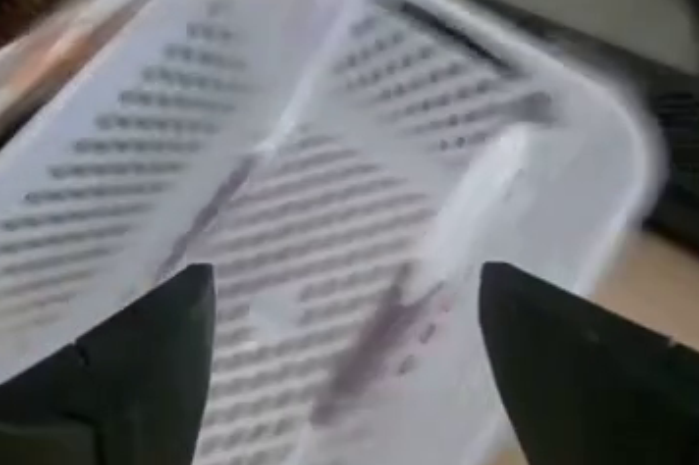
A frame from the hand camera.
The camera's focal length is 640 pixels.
Q: Pulling the white plastic basket at (42, 252) toward the side edge of the photo it's farthest from: right or left?
(A) right
(B) left
A: (A)
Q: To retreat from the white plastic basket at (42, 252), should a gripper at the image's centre head right or left in the picture?
(A) right
(B) left
A: (A)
